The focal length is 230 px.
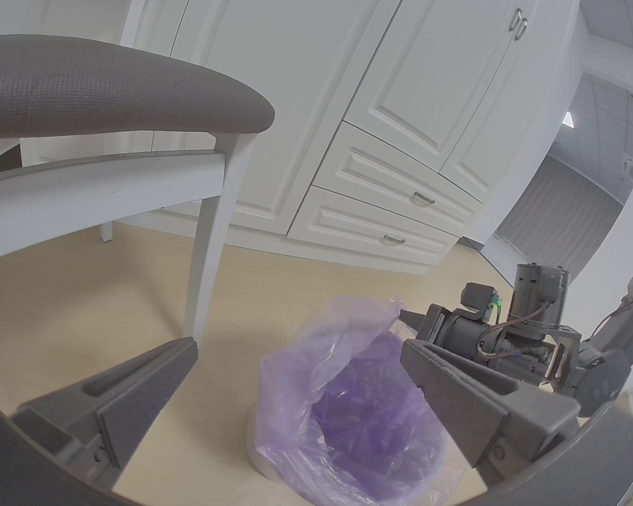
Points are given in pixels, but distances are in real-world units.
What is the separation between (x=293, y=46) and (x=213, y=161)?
386mm

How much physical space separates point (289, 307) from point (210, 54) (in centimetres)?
61.2

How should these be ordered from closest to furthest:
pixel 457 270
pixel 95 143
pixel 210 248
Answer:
pixel 210 248, pixel 95 143, pixel 457 270

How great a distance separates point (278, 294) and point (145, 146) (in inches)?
19.64

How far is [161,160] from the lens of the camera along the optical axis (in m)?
0.123

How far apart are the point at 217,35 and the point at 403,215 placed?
0.727 metres

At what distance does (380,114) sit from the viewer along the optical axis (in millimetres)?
495

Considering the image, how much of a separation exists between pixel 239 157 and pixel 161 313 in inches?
15.66

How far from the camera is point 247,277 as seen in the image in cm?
59.9

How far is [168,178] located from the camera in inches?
5.25

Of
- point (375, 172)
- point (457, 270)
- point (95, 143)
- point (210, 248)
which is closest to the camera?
point (210, 248)

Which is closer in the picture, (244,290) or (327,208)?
(244,290)

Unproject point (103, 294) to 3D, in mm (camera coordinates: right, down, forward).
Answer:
(-438, 98, 351)

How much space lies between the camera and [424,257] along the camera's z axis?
97.8 cm

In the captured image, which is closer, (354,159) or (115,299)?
(115,299)

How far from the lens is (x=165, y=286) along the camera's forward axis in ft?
1.480

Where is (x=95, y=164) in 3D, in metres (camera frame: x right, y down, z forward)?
(-0.121, -0.046, 0.084)

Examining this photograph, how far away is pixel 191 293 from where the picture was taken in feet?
0.893

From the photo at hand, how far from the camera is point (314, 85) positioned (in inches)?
16.15

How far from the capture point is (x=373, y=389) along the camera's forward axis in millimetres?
294

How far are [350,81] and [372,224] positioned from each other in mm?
443

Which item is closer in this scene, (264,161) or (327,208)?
(264,161)

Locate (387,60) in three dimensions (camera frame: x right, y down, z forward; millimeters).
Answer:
(175, -437, 403)
